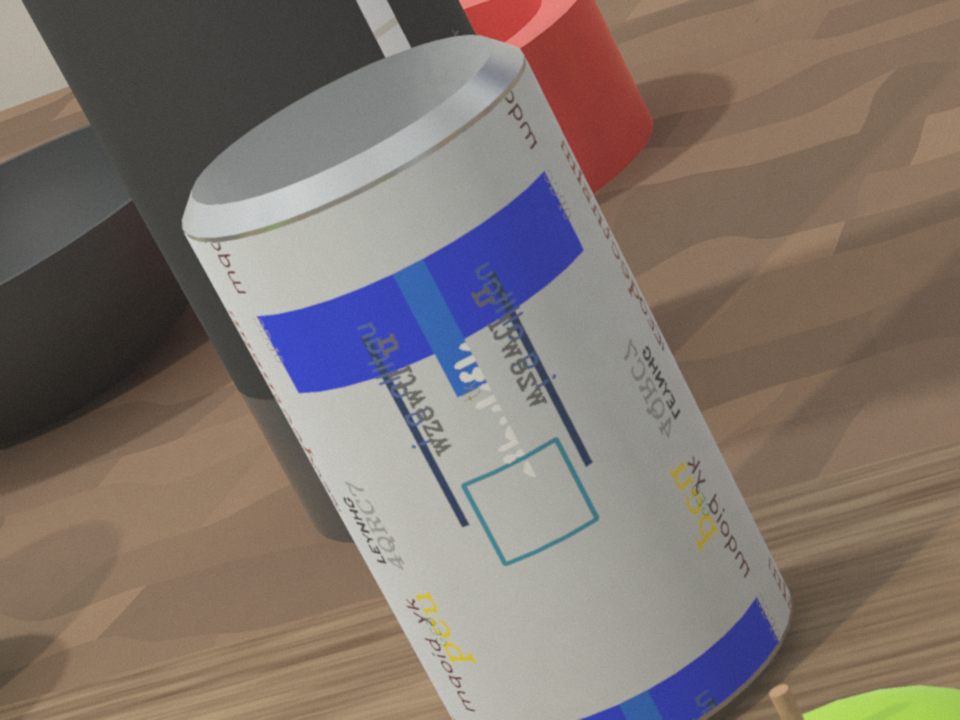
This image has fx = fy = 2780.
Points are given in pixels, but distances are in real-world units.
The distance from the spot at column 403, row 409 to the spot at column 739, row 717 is 3 inches.
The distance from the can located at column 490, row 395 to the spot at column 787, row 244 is 10 inches.
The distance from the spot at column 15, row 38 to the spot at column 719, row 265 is 27 inches.
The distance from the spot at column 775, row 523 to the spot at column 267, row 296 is 5 inches.
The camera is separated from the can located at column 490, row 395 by 18 inches.
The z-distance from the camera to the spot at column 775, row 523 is 22 inches.
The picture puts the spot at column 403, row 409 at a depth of 18 inches.
